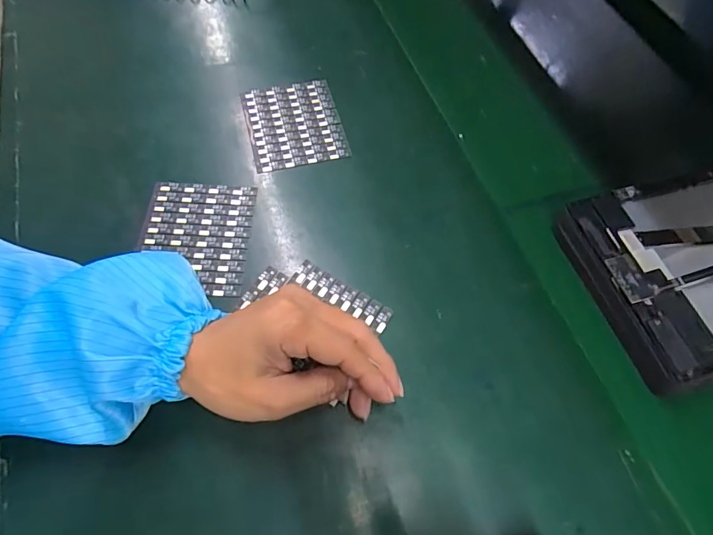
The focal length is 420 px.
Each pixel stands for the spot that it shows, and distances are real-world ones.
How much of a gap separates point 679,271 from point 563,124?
44.42 inches

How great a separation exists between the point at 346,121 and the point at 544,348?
0.253m

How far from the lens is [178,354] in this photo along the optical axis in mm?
226

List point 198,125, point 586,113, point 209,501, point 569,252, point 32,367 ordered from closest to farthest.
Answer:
point 32,367 < point 209,501 < point 569,252 < point 198,125 < point 586,113

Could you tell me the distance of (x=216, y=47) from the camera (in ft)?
1.406

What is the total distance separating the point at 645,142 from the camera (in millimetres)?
1304

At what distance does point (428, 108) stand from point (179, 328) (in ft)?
1.071

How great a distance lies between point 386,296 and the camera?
0.315 meters

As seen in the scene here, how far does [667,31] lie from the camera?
117.2 cm

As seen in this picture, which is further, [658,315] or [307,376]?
[658,315]

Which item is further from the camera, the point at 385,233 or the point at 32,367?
the point at 385,233

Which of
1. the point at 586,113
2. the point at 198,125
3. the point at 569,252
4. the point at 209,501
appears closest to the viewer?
the point at 209,501

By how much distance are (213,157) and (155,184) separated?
0.053 metres

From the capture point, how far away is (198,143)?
1.217 ft

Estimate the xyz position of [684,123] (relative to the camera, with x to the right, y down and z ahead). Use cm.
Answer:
(99.5, -43.8, 127.6)

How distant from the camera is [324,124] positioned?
1.250 ft

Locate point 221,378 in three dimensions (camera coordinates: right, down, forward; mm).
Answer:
(-70, 58, 219)

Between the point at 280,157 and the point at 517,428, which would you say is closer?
the point at 517,428

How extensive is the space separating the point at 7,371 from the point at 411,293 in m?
0.250

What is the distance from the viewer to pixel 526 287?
1.069 feet

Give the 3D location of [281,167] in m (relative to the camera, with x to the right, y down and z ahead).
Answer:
(-0.064, -0.086, 0.360)

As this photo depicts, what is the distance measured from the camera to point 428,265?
33.3cm

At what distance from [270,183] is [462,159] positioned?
0.175m
